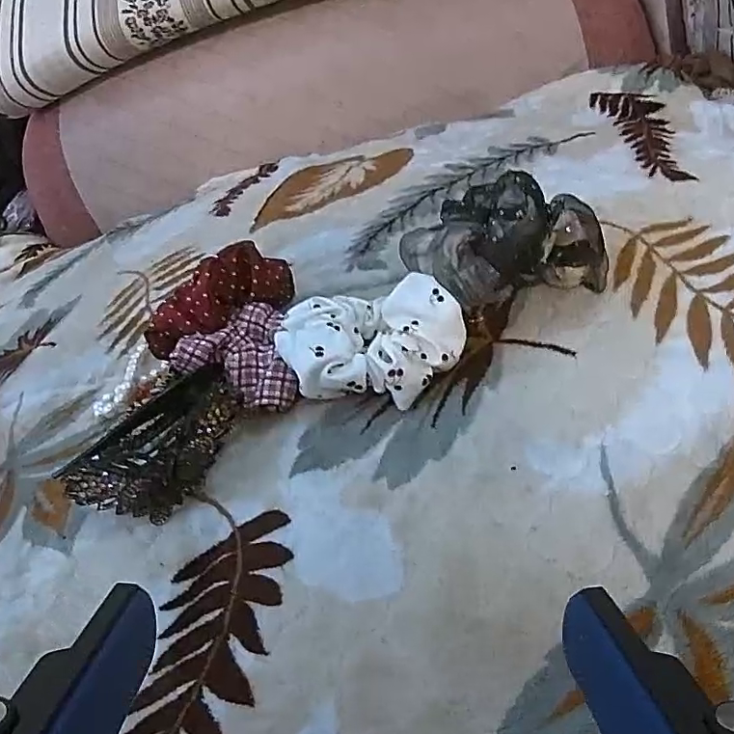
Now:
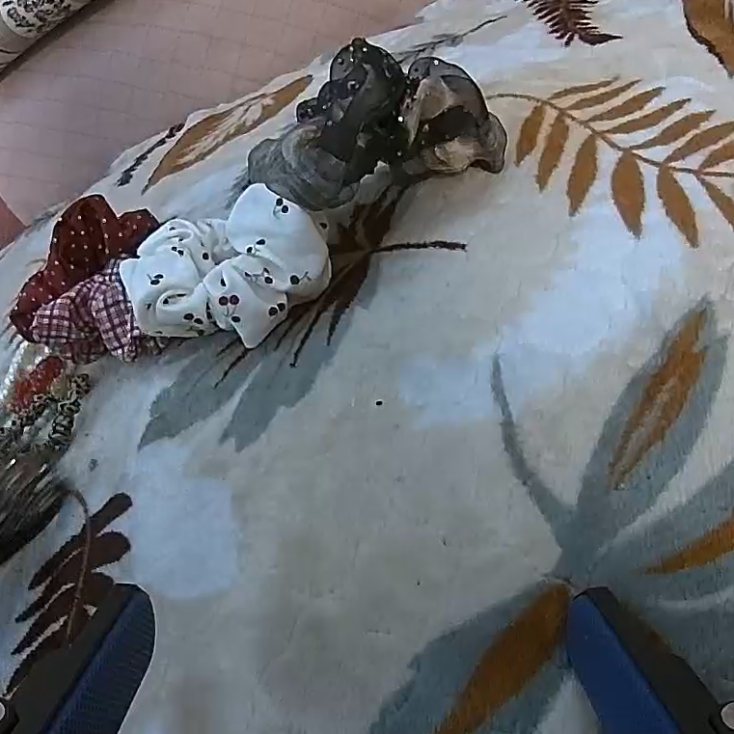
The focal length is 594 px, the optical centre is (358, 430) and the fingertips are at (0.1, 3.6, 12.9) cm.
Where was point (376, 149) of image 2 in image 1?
[520, 264]
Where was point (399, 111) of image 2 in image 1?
[543, 237]
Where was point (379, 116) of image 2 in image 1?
[532, 241]
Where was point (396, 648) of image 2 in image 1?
[535, 645]
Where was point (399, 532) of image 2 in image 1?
[536, 565]
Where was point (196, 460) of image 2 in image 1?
[352, 492]
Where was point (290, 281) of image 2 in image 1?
[441, 359]
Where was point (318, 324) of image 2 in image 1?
[452, 395]
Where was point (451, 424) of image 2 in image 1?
[571, 492]
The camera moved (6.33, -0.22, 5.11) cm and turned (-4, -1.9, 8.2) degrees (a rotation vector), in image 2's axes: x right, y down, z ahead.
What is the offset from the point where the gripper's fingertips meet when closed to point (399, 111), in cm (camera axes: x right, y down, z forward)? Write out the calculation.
In image 1: (543, 237)
Lens distortion: too large to triangulate
Depth ≈ 18.8 cm
Right of the camera ≈ 1.5 cm
Down from the camera ≈ -11.3 cm
Offset = (right, down, depth) - fingertips = (1.5, -11.3, 18.8) - (0.1, 3.6, 12.9) = (1.4, -14.9, 5.9) cm
Between the fingers? no
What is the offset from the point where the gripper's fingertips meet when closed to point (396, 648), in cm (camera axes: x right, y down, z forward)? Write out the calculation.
In image 1: (535, 645)
Lens distortion: too large to triangulate
Depth ≈ 12.9 cm
Right of the camera ≈ 0.9 cm
Down from the camera ≈ 5.0 cm
Offset = (right, down, depth) - fingertips = (0.9, 5.0, 12.9) - (0.1, 3.6, 12.9) = (0.8, 1.4, 0.0) cm
Between the fingers? maybe
